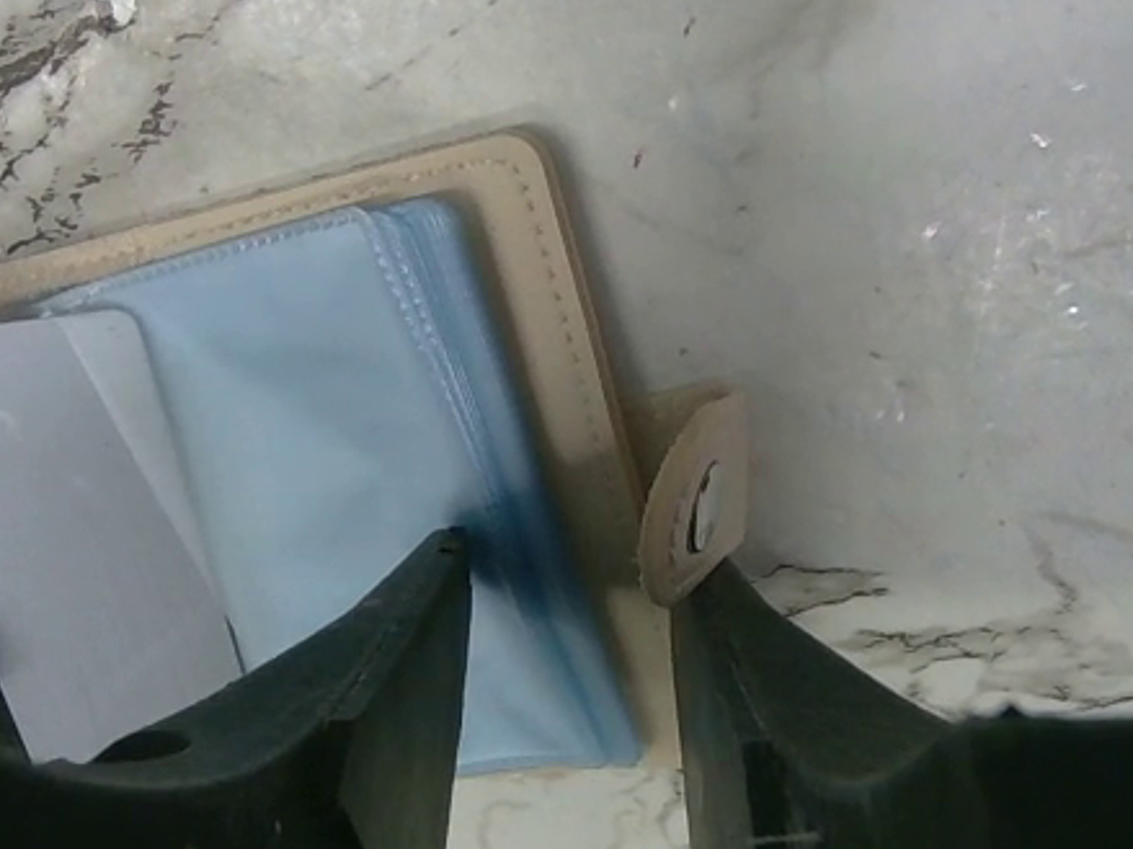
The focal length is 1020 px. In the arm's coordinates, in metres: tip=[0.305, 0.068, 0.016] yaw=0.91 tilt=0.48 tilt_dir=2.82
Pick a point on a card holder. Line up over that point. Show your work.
Card holder: pixel (566, 285)
Spot straight below the gripper: (575, 550)
Error right in the image ≈ 0.000 m
Error up in the image ≈ 0.041 m
Image right, in the arm's axes = (cos(yaw), sin(yaw)) = (cos(0.91), sin(0.91)) = (0.614, 0.790)
Image up, in the arm's axes = (-sin(yaw), cos(yaw)) = (-0.790, 0.614)
Move = error right × image right + error up × image up = 0.000 × (0.614, 0.790) + 0.041 × (-0.790, 0.614) = (-0.032, 0.025) m
Goal = tip + move = (0.305, 0.068) + (-0.032, 0.025) = (0.273, 0.093) m
Distance to move = √((-0.032)² + 0.025²) = 0.041 m
Lined up to begin with (within 0.02 m)? 0.041 ≥ 0.02, so no
